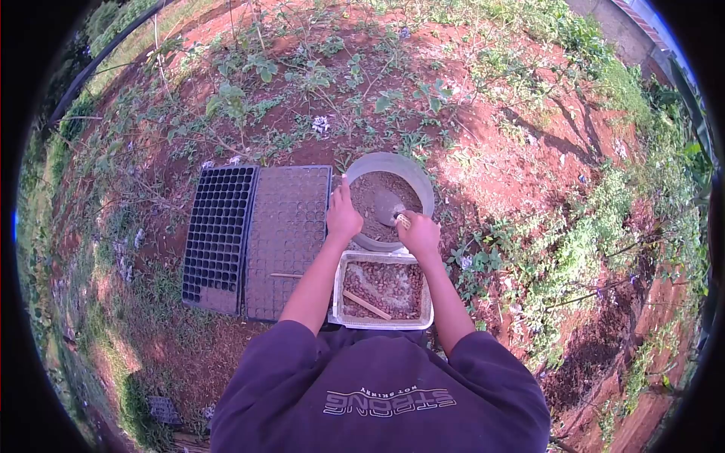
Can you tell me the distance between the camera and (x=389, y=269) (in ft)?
2.403

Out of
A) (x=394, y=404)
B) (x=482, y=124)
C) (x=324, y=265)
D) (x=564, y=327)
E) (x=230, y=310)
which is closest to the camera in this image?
(x=394, y=404)

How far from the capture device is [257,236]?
0.696m

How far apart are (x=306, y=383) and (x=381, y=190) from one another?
565 mm

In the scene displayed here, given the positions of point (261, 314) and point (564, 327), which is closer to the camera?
point (261, 314)

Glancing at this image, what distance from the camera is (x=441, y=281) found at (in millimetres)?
440

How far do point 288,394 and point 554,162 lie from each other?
9.116 feet

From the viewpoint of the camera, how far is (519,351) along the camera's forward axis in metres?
1.215

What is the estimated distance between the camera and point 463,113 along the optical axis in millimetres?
1777

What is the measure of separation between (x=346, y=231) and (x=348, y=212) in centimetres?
5.3

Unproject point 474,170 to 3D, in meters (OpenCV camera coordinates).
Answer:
(0.832, -0.468, 1.705)

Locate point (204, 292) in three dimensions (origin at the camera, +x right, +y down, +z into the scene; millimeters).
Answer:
(-587, 224, 634)

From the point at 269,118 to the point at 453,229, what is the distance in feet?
5.860

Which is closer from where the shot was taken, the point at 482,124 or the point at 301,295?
the point at 301,295

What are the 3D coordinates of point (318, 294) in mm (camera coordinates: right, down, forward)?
(-97, 120, 399)

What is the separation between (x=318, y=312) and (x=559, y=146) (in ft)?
9.728

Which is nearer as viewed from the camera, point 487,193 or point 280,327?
point 280,327

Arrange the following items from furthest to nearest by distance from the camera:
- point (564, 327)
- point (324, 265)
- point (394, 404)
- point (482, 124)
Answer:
point (482, 124) > point (564, 327) > point (324, 265) > point (394, 404)

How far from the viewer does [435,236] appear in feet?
1.583

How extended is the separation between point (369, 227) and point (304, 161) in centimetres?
110.8

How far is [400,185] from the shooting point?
71.8 centimetres

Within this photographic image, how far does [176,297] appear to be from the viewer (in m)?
1.314

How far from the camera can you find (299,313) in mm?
356
